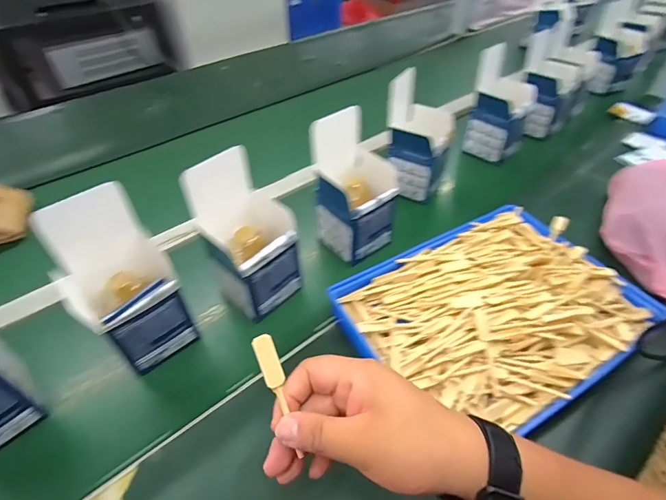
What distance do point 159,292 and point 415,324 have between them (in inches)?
10.93

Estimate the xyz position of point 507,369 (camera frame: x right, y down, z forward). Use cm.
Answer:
(17.9, 12.2, 39.6)

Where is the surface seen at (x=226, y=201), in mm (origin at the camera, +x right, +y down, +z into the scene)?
(-123, -56, 450)

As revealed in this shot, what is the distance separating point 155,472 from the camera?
360 mm

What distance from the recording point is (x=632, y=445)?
42.6cm

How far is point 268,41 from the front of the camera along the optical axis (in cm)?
216.8

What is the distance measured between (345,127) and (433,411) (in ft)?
1.186

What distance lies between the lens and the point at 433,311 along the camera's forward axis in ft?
1.490

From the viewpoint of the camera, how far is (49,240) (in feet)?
1.196

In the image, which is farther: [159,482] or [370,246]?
[370,246]

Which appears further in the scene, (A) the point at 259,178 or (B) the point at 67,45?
(B) the point at 67,45

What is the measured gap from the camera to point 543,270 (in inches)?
18.06

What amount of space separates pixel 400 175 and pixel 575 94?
0.535m

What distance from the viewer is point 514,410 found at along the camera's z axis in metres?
0.372

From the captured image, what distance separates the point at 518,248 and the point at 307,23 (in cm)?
218.9

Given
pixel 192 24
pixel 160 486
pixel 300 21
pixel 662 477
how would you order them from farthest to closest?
1. pixel 300 21
2. pixel 192 24
3. pixel 662 477
4. pixel 160 486

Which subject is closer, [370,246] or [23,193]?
[370,246]

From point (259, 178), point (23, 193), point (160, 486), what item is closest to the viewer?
point (160, 486)

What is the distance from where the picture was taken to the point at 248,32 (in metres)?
2.104

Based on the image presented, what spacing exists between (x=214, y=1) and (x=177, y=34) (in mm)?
250

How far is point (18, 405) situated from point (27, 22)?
1929 millimetres

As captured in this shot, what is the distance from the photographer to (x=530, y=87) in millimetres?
684

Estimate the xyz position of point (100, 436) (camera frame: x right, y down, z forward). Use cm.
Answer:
(-26.8, 21.6, 44.7)
